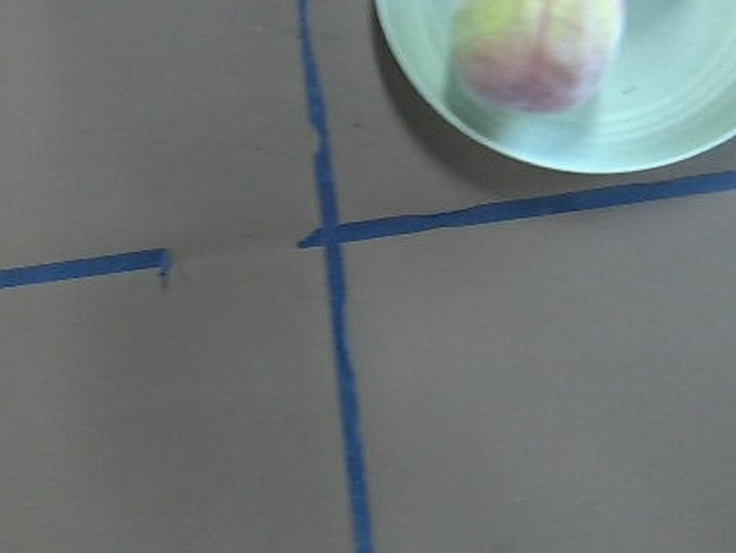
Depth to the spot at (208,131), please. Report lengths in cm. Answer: 44.6
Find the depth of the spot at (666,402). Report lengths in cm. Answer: 43.7
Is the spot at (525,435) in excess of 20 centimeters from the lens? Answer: Yes
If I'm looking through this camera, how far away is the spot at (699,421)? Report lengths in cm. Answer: 43.6
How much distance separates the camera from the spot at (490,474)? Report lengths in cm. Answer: 44.0
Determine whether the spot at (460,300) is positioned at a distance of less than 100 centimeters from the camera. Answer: Yes
